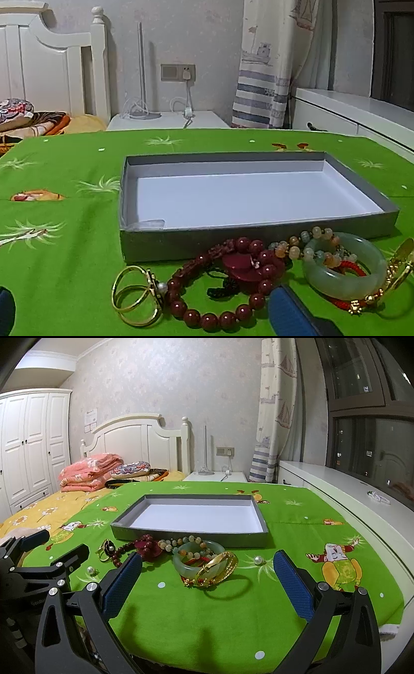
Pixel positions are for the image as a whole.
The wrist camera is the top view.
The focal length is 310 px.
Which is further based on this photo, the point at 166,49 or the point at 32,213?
the point at 166,49

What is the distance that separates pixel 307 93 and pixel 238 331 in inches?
38.29

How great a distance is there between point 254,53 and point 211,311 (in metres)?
1.222

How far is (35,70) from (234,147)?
126.9cm

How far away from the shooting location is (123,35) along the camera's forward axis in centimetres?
138.5

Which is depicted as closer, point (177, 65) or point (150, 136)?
point (150, 136)

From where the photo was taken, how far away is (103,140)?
21.82 inches

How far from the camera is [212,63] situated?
152.6 centimetres

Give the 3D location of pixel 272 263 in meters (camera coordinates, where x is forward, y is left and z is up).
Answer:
(0.215, -0.050, -0.068)

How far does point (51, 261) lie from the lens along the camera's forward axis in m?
0.228

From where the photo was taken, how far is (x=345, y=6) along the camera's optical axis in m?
1.034

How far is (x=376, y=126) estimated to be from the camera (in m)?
0.674

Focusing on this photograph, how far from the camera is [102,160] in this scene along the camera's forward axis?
0.454 meters

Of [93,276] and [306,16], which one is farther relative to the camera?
[306,16]

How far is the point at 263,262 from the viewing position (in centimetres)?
21.3

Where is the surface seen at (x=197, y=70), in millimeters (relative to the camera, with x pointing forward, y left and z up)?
(1523, 36, 496)

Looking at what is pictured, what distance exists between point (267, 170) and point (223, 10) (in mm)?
1287
